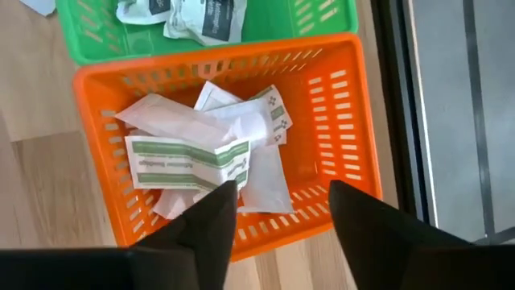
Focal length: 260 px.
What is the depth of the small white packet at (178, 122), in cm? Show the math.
True size ≈ 6.2 cm
Endpoints: (129, 107), (234, 139)
Apparent size = sqrt((234 - 129)^2 + (139 - 107)^2) = 110 px
Depth = focal length * true size / apparent size = 260 * 6.2 / 110 = 14.7 cm
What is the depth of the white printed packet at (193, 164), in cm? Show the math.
True size ≈ 6.9 cm
Endpoints: (129, 162), (248, 166)
Apparent size = sqrt((248 - 129)^2 + (166 - 162)^2) = 119 px
Depth = focal length * true size / apparent size = 260 * 6.9 / 119 = 15.1 cm
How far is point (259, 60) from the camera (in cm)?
15.3
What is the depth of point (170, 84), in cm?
16.0
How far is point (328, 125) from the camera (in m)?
0.190
